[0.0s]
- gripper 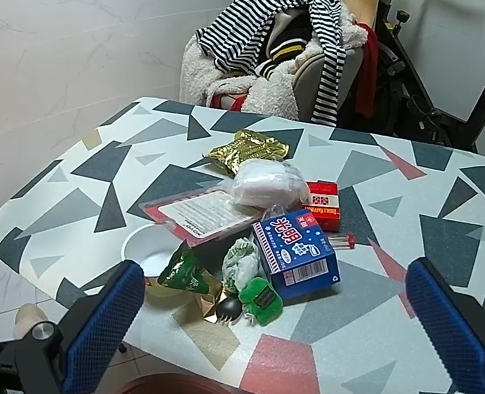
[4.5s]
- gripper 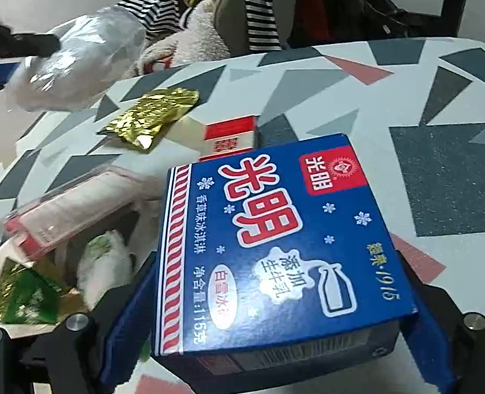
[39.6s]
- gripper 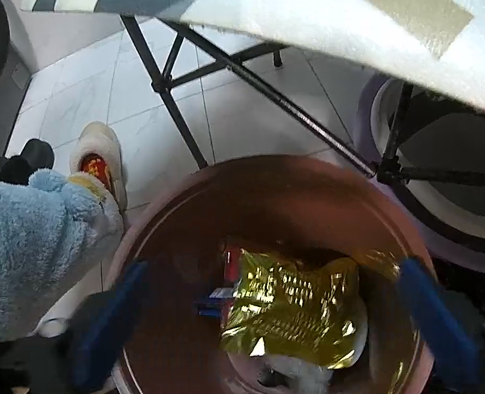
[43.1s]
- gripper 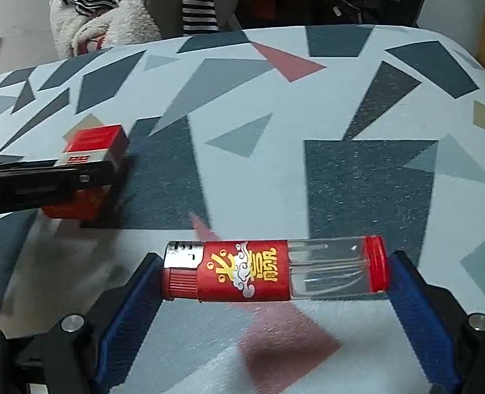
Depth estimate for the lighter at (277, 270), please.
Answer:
10.3 cm
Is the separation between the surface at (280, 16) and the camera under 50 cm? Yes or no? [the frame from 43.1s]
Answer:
No
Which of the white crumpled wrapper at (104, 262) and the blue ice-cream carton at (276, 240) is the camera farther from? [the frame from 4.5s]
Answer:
The white crumpled wrapper
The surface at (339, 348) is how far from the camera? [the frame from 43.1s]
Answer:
16.3 cm
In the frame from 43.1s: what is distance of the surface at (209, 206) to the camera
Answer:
24.6 cm
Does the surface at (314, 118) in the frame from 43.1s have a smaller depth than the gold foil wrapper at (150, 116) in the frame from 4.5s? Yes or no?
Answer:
Yes
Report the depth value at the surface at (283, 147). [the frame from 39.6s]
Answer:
71.3 cm
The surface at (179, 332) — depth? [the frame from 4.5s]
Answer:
8.7 cm
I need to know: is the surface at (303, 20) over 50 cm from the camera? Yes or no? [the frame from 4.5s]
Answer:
Yes
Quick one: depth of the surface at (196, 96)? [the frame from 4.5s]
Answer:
46.0 cm
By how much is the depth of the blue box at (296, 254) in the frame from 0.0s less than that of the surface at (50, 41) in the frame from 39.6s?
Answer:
74.6 cm
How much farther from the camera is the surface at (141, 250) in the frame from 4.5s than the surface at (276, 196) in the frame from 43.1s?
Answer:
4.7 cm
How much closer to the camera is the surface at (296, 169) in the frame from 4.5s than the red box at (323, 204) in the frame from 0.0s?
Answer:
34.8 cm
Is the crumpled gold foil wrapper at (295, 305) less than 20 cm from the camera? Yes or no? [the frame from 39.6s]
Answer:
No
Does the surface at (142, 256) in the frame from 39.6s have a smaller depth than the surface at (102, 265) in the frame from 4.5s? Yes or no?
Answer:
No
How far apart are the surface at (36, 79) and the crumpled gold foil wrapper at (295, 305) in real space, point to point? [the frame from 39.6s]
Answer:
146.9 cm
